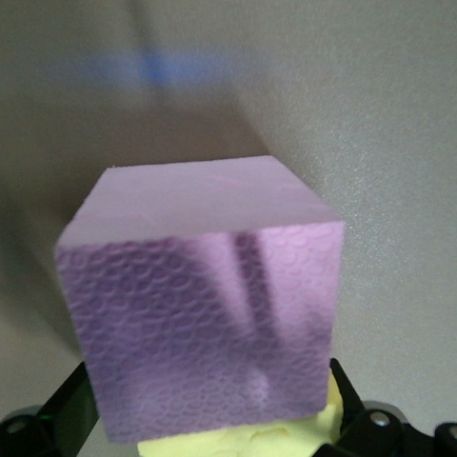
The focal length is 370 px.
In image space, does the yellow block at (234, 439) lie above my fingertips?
No.
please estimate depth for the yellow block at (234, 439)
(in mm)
Approx. 110 mm.
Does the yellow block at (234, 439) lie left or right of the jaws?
Right.
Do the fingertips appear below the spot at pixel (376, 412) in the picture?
No.
